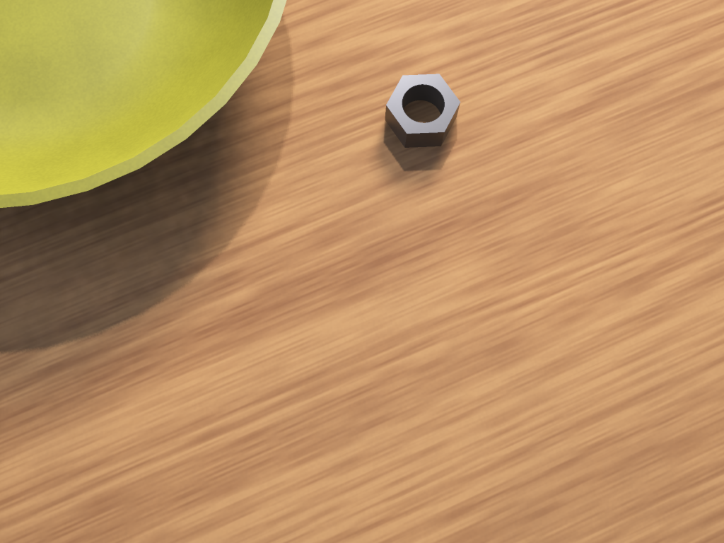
What's the depth to the nut at (425, 92) (meters)? A rough figure will do. Answer: 0.23
Give me the depth of the spot at pixel (293, 500). Use meters. A rough figure will do. Answer: 0.21
how far away is the spot at pixel (628, 341) from the camera in this shot
Use meters. A rough figure will do. Answer: 0.22
Is the spot at pixel (242, 34) less than 0.1 m away from where the picture was taken? (yes/no) Answer: no
Depth estimate for the spot at pixel (477, 179), please. Use meters. A rough figure will do. Answer: 0.23
